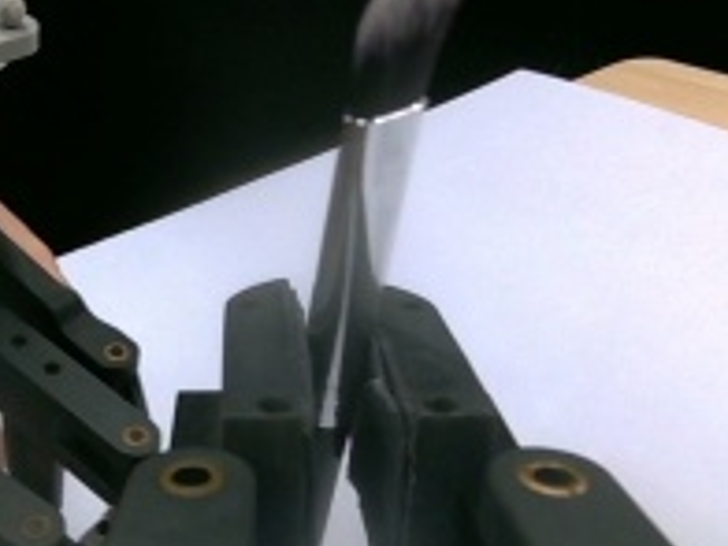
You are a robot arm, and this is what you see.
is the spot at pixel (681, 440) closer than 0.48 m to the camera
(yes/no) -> yes
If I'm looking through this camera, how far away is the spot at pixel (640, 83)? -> approximately 0.586 m
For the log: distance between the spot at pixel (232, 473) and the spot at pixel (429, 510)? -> approximately 0.021 m
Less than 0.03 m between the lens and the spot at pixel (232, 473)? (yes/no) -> no
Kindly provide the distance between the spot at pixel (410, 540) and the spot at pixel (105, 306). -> approximately 0.372 m
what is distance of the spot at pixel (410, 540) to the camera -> approximately 0.078 m
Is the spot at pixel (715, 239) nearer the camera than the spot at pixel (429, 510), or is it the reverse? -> the spot at pixel (429, 510)
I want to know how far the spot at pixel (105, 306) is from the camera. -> approximately 0.422 m
